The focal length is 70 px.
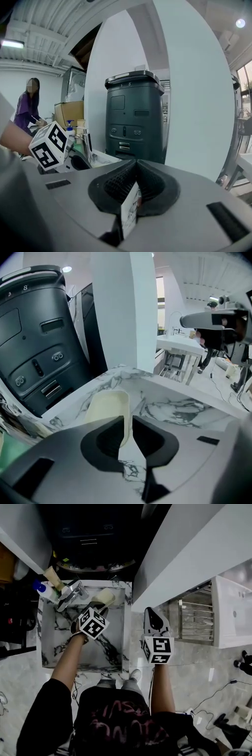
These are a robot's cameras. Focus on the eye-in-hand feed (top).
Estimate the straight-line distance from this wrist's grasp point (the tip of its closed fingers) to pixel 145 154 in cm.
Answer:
54.6

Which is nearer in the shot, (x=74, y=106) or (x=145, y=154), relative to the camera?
(x=145, y=154)

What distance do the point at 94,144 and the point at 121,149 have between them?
0.37m

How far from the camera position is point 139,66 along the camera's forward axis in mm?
1499

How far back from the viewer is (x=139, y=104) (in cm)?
56.1

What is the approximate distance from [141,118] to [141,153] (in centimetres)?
29.5

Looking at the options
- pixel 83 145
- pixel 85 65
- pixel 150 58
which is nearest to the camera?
pixel 83 145

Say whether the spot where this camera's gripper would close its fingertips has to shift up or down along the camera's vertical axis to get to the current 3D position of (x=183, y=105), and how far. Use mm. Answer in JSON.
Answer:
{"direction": "up", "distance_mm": 106}

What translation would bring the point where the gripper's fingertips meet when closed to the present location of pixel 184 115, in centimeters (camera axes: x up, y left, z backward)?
(7.8, -15.1, -5.7)

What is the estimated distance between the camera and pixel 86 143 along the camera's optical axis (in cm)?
30.3

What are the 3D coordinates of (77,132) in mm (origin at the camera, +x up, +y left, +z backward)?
(-33, 256, -365)

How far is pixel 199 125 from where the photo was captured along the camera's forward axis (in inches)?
5.69

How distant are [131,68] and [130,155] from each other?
1.73m

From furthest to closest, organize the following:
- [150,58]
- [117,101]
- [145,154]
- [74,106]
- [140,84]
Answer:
[150,58], [74,106], [117,101], [145,154], [140,84]

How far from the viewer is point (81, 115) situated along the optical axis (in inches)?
32.66

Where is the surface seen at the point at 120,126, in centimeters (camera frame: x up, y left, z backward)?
(-0.2, 4.6, -66.4)

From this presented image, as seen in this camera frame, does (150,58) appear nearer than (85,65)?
No

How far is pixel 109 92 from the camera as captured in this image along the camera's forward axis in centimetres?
70.9

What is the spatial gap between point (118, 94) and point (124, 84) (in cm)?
10.1

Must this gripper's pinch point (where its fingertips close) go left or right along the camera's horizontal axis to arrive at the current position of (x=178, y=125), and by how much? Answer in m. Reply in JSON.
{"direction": "right", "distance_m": 0.139}

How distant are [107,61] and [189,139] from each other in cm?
124.6

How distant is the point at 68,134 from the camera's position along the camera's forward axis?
1.150ft

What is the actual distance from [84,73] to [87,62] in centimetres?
76.0

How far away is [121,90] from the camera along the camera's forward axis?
0.62 meters

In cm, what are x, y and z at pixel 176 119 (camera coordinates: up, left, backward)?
(1.7, -13.9, -17.9)

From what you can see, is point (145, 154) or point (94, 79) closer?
point (145, 154)

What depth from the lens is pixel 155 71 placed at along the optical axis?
164.06 inches
